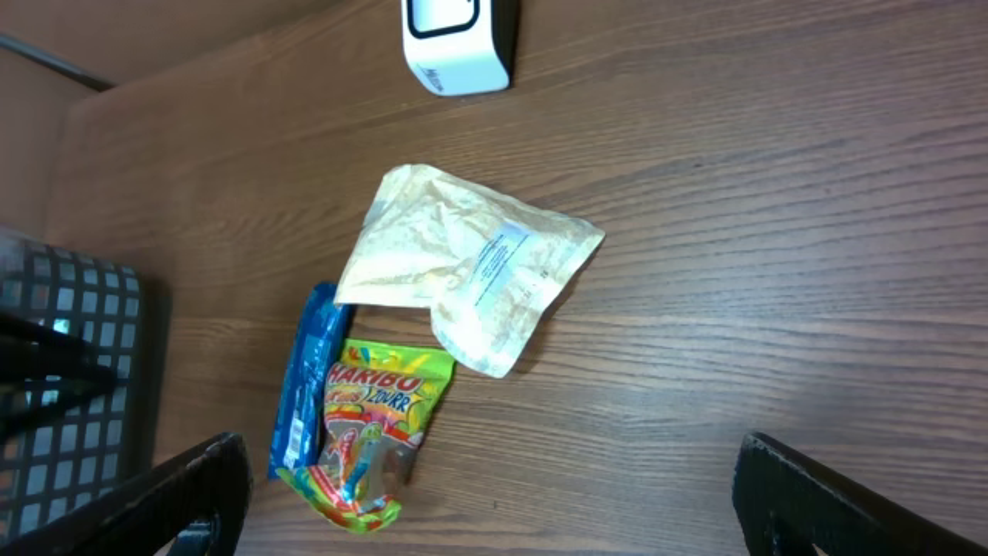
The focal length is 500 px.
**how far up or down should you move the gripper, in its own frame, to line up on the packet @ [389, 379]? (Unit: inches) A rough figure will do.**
8 inches down.

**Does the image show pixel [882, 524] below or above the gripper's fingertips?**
Below.

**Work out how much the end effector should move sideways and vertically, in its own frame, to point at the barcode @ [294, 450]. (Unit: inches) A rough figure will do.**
7 inches left, 11 inches down.

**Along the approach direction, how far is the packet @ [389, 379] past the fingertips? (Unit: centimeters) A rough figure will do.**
~29 centimeters.

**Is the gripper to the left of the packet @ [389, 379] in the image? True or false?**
False.

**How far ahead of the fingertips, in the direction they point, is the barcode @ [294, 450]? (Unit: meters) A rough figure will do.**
~0.29 meters.

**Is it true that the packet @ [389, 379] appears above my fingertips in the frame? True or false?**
True.

